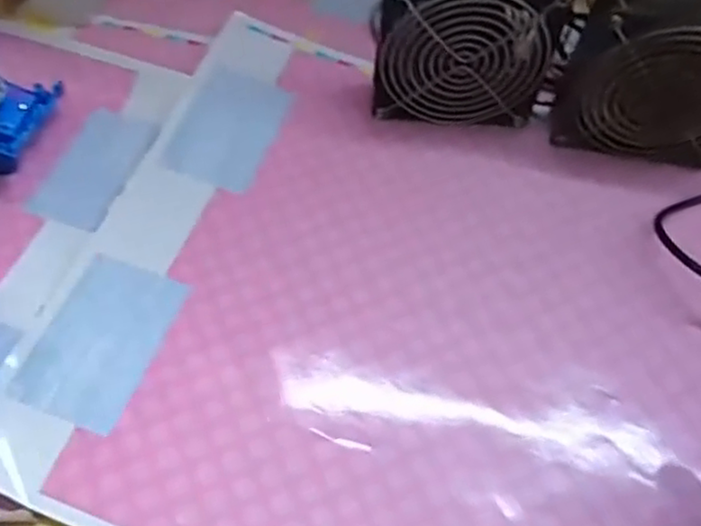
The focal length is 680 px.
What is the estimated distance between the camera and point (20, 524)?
0.35 meters

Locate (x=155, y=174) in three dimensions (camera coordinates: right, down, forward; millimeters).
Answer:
(-142, -64, 482)

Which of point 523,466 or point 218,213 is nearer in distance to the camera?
point 523,466

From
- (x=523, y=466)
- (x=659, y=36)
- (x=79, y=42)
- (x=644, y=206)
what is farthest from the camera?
(x=79, y=42)

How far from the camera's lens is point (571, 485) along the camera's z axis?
0.39 meters

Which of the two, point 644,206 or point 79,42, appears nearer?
point 644,206

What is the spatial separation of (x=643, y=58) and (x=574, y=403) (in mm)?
226

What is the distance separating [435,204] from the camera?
48.4 centimetres

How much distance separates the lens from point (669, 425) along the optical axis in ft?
1.35

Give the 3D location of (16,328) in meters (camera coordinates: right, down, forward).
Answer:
(-0.208, 0.041, 0.407)

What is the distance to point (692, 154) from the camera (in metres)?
0.51

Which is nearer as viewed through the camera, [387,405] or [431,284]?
[387,405]

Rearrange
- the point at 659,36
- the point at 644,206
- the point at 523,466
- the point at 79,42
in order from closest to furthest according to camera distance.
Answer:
the point at 523,466 → the point at 659,36 → the point at 644,206 → the point at 79,42

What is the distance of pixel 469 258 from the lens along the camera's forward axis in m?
0.46

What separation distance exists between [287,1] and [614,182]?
12.58 inches

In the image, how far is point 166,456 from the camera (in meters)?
0.37

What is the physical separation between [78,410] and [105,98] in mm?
257

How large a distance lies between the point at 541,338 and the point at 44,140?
0.38m

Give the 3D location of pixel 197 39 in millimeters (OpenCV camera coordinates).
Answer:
(-131, -191, 570)

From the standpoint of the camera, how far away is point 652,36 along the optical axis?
1.465 feet

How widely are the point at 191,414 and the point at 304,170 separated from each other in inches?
7.85

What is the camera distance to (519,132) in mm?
535

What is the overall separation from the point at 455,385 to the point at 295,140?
0.22 metres
